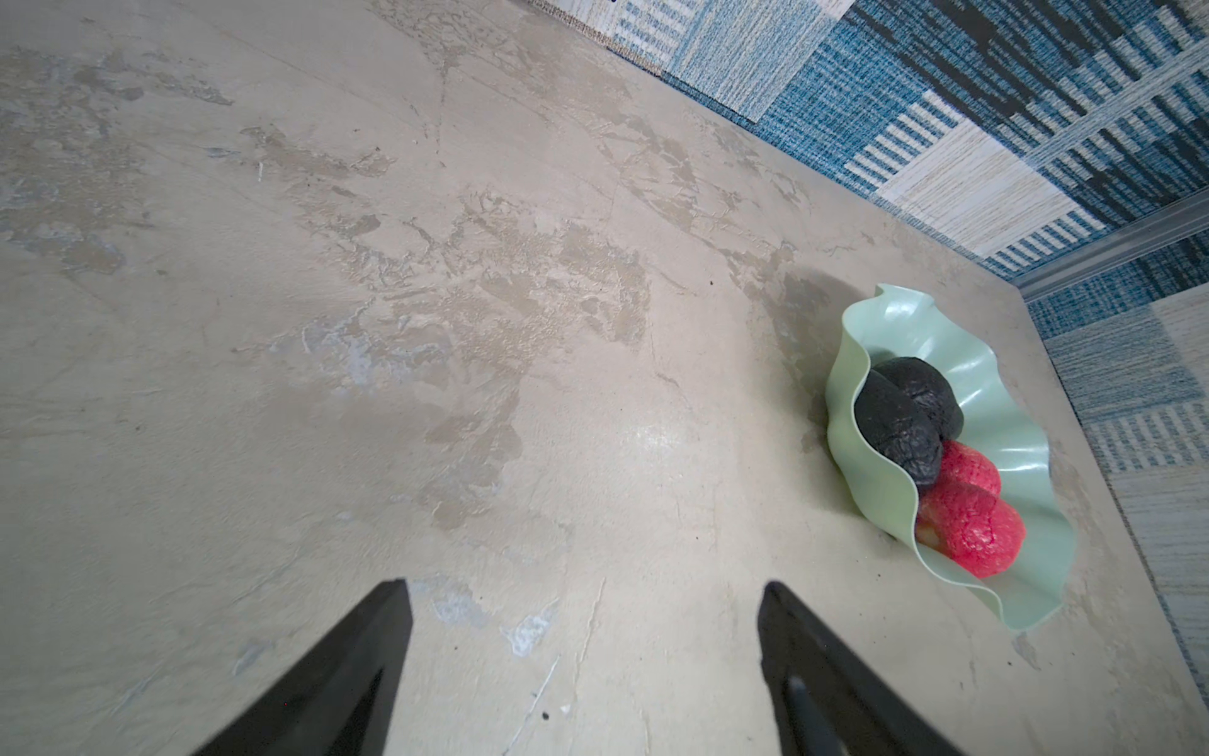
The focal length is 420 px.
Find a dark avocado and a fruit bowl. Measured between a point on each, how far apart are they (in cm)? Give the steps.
Dark avocado: pixel (917, 379), depth: about 33.2 cm
Fruit bowl: pixel (896, 324), depth: about 34.8 cm
Gap in the image plane: about 4.2 cm
Depth gap = 34.8 - 33.2 = 1.6 cm
Total distance = sqrt(gap in the image plane^2 + depth gap^2) = sqrt(4.2^2 + 1.6^2) = 4.5 cm
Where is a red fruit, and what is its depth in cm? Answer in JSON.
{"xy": [967, 523], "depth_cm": 27.3}
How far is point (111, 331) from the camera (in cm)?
17.5
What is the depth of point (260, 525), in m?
0.172
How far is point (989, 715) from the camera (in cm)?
30.0
